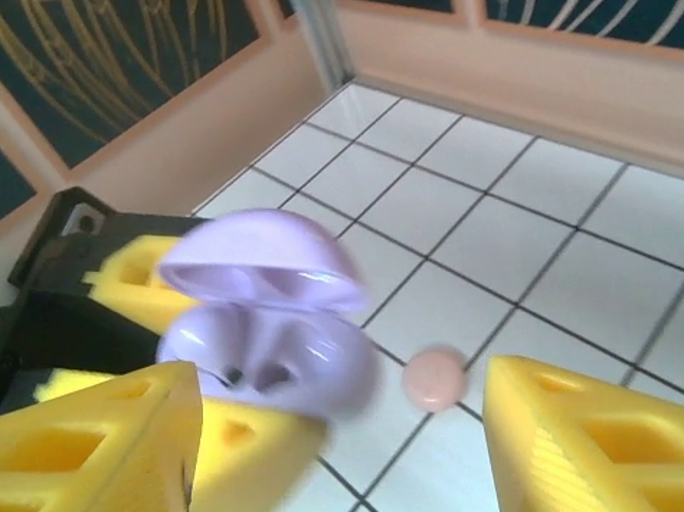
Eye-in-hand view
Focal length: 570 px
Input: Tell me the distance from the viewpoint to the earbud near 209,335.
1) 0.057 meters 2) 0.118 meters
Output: 2)
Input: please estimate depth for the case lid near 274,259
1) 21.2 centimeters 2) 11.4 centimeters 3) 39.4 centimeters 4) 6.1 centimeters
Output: 2)
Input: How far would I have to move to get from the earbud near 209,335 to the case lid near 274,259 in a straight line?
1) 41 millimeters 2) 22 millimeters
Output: 2)
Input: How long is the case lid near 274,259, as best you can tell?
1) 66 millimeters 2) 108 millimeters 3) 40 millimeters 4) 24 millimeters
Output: 3)
